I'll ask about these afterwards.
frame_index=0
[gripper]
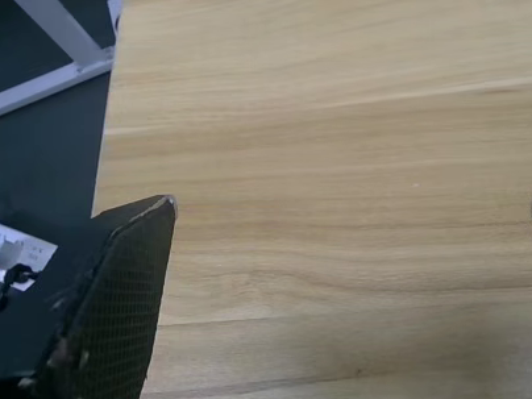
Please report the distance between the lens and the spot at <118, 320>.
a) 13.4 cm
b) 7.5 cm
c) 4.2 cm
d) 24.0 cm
b) 7.5 cm
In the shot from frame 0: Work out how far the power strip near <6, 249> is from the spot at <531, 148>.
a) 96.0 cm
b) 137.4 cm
a) 96.0 cm
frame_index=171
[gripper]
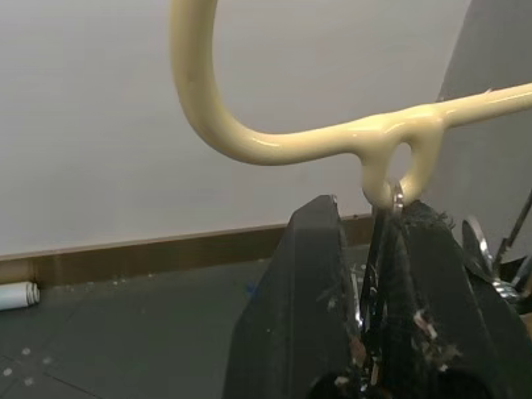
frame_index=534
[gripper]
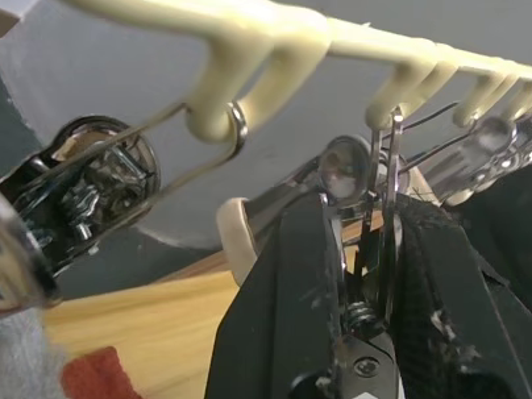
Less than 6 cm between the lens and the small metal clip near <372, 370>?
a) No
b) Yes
a) No
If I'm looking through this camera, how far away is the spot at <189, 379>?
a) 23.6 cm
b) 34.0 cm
b) 34.0 cm
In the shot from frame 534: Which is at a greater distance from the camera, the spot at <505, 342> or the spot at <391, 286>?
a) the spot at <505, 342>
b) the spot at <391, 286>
b) the spot at <391, 286>
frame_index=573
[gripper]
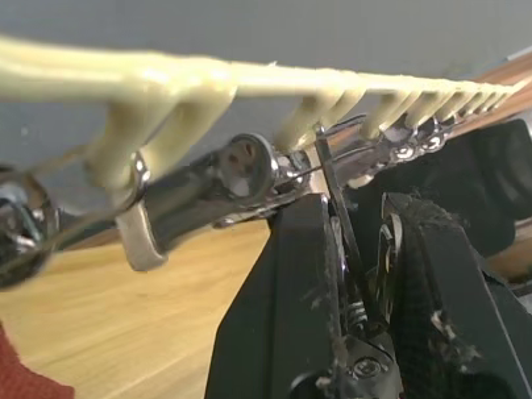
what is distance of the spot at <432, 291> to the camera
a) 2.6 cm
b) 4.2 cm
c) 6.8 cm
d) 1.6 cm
c) 6.8 cm
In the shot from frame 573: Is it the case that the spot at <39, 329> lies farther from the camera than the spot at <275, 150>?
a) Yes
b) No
a) Yes
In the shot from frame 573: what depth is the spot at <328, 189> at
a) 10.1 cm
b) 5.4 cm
a) 10.1 cm
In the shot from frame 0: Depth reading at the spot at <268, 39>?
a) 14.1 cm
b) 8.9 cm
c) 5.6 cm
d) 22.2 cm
d) 22.2 cm
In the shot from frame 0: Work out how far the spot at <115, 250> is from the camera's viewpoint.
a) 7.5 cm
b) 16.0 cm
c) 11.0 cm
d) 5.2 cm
a) 7.5 cm
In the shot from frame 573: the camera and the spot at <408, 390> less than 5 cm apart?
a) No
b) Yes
a) No
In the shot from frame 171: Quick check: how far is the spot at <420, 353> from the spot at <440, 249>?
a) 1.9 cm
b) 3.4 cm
a) 1.9 cm
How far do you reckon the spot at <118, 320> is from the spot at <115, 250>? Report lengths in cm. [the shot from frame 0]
1.0 cm
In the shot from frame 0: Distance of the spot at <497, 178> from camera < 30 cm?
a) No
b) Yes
b) Yes
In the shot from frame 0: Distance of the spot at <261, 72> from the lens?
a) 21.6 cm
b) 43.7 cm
a) 21.6 cm
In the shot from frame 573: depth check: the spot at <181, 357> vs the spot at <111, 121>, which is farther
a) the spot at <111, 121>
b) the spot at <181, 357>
b) the spot at <181, 357>
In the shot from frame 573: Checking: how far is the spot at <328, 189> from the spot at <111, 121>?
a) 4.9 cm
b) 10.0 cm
a) 4.9 cm
